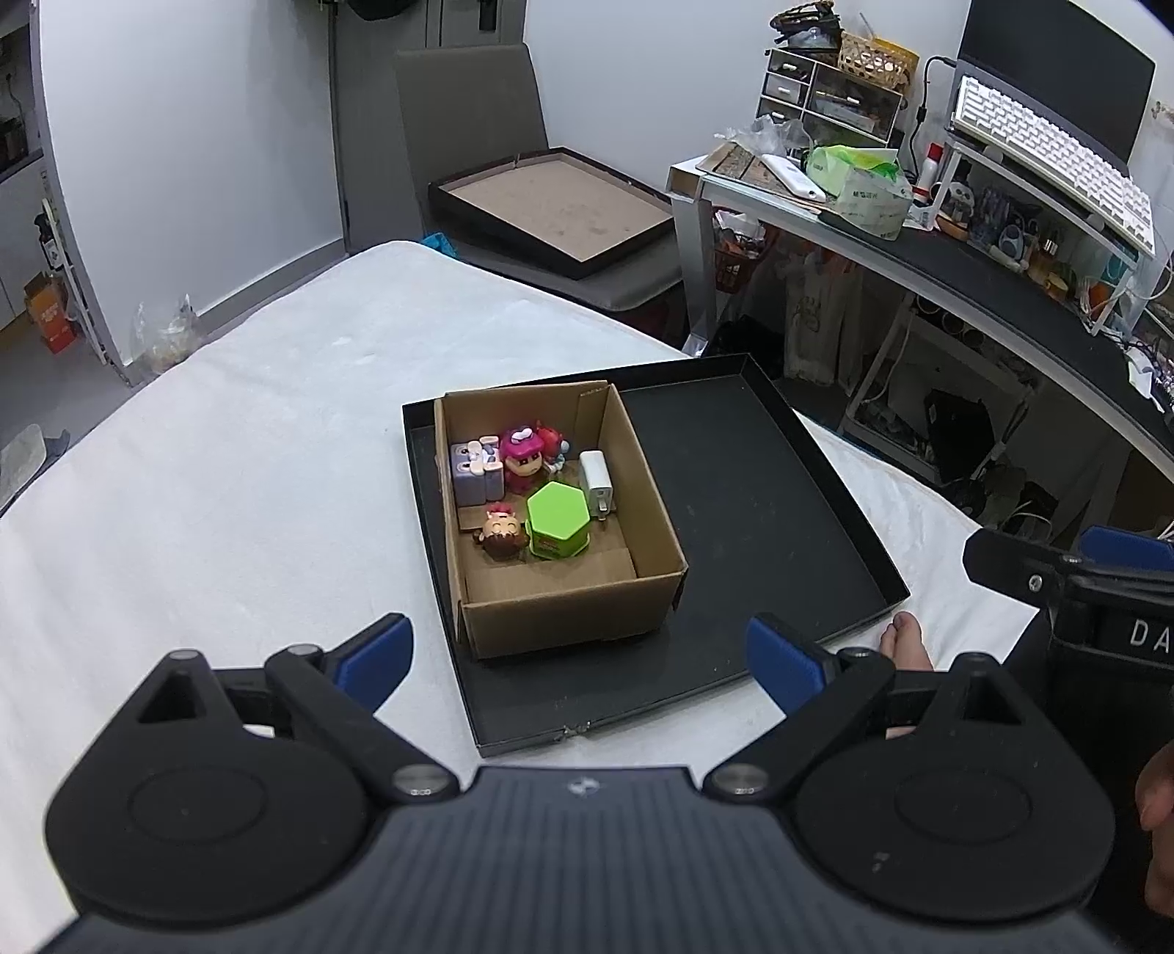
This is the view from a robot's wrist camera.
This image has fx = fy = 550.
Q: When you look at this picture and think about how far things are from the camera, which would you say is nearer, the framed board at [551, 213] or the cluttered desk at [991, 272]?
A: The cluttered desk.
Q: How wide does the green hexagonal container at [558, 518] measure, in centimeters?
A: ~5.0 cm.
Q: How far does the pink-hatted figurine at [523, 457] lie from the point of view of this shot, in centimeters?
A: ~45.7 cm.
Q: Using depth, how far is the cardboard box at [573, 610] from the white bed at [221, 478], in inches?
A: ~16.3 in.
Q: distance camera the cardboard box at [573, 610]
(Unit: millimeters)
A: ~357 mm.
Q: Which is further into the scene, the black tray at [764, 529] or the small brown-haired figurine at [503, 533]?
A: The black tray.
